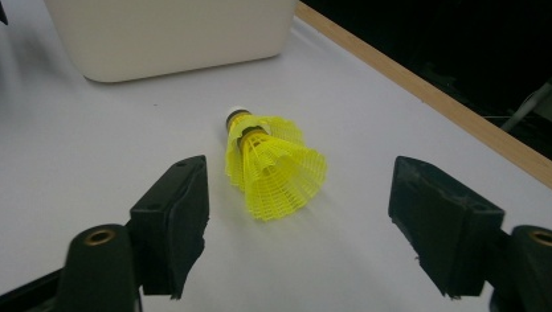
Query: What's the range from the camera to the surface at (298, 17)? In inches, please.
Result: 20.0 inches, roughly.
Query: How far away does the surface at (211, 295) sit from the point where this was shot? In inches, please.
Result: Roughly 6.8 inches.
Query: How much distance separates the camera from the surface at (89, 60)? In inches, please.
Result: It's 10.2 inches away.
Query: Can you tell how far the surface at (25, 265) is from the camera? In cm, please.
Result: I'd estimate 16.6 centimeters.
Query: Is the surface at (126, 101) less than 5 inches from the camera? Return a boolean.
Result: False
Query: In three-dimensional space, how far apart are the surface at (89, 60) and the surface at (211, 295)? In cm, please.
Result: Roughly 23.2 centimeters in a straight line.
